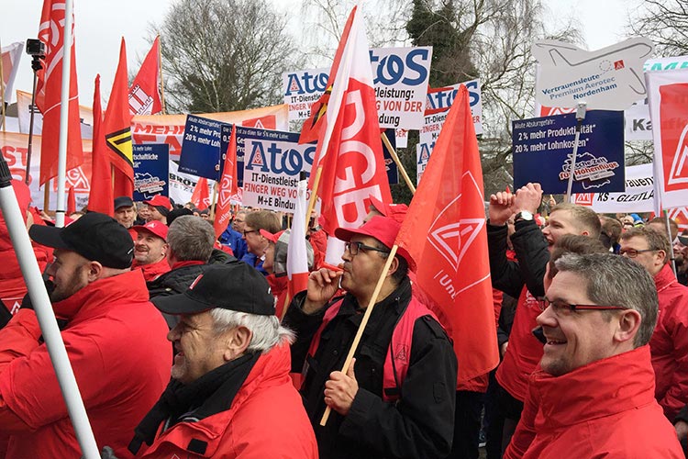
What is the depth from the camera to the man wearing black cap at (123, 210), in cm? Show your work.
Edge pixels: (127, 196), (127, 228)
True span across the view ≈ 32.7 cm
Apparent span = 228 − 196 = 32 px
Focal length ≈ 710 px
Distance from the camera = focal length × true span / apparent span = 710 × 32.7 / 32 = 725.5 cm
